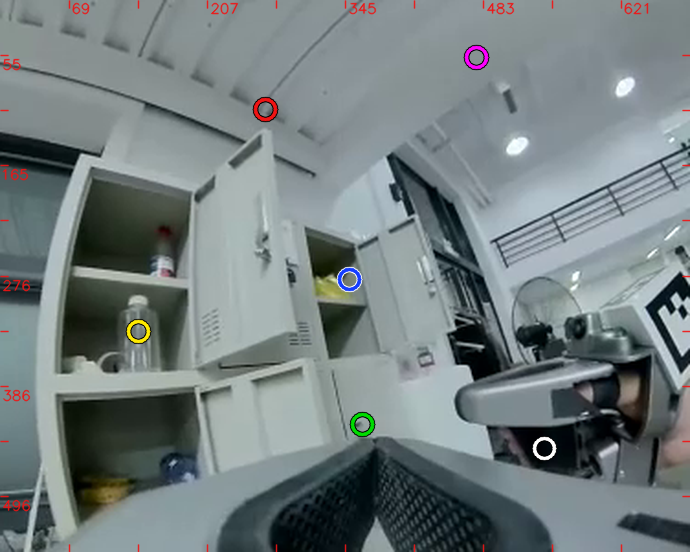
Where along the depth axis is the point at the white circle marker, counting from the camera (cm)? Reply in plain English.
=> About 17.2 centimetres.
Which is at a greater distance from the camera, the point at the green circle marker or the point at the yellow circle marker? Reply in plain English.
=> Farther: the point at the green circle marker
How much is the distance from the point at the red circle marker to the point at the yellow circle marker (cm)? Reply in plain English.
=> About 152.3 centimetres apart.
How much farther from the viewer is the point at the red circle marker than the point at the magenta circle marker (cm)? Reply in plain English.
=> The gap is 32.5 centimetres.
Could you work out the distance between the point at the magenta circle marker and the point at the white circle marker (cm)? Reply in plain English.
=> The distance is about 176.3 centimetres.
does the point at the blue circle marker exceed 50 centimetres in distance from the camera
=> Yes.
